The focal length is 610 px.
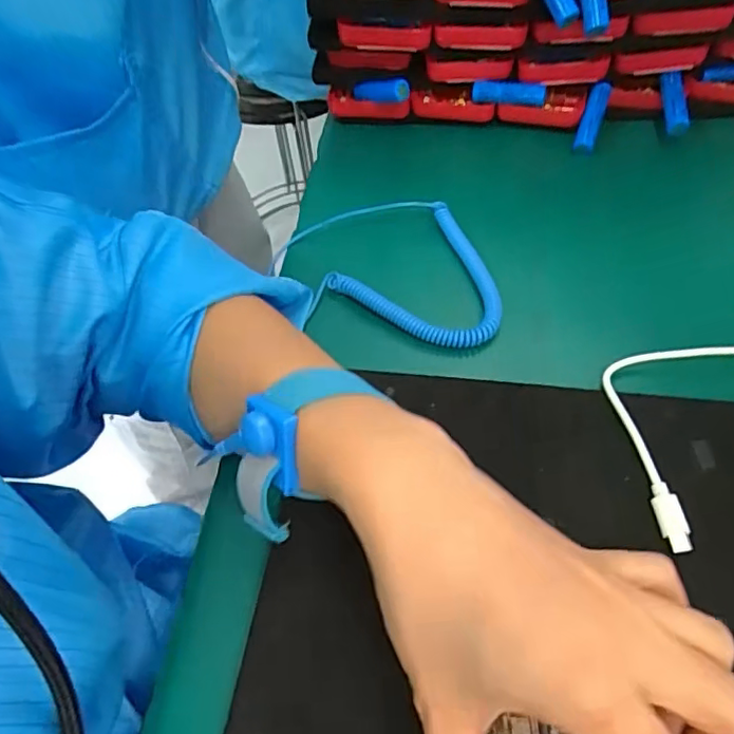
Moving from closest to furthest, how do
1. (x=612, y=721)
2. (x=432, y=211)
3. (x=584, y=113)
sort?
(x=612, y=721), (x=432, y=211), (x=584, y=113)

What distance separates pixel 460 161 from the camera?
443 mm

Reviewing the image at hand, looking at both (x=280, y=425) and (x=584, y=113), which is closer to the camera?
(x=280, y=425)

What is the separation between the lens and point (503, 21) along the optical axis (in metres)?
0.372

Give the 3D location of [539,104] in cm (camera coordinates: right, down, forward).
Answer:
(12.2, -18.6, 41.4)

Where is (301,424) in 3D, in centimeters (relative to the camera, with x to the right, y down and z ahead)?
(-2.3, 2.0, 21.9)

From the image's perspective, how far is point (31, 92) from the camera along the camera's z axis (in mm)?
359

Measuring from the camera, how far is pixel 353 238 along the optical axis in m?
0.387

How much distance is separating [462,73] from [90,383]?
1.047ft

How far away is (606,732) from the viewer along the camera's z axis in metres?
0.160

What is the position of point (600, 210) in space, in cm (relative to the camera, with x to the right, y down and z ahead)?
(15.9, -10.7, 40.1)

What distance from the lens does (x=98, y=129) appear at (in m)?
0.367

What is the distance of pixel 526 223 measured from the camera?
16.16 inches

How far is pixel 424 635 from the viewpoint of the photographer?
0.181m

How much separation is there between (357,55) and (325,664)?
1.217 ft

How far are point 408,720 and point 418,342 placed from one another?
0.178 metres

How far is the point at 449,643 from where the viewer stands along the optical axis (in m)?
0.177

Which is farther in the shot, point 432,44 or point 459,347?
point 432,44

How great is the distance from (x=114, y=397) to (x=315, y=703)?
0.516 ft

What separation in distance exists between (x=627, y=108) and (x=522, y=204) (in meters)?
0.108

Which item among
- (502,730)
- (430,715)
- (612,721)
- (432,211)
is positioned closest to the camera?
(612,721)

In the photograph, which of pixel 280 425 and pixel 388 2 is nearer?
pixel 280 425

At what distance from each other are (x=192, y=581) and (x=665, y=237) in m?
0.346
